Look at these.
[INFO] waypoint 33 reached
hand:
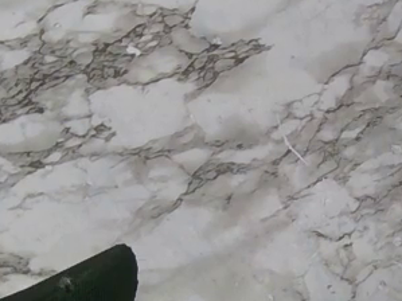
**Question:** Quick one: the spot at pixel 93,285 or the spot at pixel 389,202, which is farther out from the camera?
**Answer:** spot at pixel 389,202

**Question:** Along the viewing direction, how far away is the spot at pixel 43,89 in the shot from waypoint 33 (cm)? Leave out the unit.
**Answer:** 37.6

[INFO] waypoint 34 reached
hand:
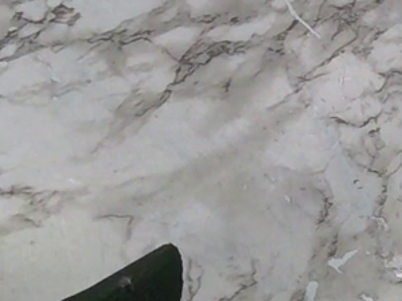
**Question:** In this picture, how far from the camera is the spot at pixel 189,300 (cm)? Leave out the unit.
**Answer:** 29.4

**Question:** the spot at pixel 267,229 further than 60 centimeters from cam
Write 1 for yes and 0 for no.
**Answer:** 0

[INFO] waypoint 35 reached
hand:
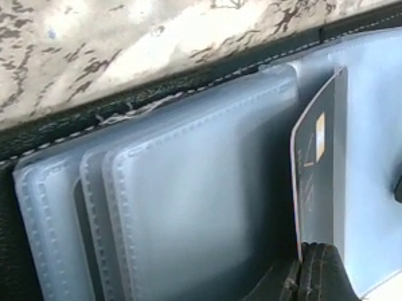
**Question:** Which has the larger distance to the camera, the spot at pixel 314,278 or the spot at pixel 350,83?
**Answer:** spot at pixel 350,83

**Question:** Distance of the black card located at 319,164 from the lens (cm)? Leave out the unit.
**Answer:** 15.3

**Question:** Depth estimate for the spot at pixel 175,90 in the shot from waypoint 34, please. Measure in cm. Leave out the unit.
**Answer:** 31.0

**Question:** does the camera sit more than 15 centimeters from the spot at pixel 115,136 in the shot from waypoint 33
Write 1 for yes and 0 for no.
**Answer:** 1

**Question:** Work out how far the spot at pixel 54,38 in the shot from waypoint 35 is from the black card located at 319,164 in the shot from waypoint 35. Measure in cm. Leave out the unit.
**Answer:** 7.6

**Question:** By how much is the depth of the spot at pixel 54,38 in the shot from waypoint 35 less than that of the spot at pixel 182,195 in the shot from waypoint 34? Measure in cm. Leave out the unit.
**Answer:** 19.5

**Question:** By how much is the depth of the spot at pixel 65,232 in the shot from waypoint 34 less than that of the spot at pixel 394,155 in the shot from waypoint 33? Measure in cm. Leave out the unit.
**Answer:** 10.8

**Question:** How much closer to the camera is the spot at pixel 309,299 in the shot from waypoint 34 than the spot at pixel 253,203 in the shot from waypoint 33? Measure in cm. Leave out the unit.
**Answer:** 7.5

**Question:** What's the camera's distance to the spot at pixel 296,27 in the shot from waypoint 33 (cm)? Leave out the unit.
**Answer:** 42.1

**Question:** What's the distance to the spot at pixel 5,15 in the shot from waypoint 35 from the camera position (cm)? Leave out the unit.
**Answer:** 10.0

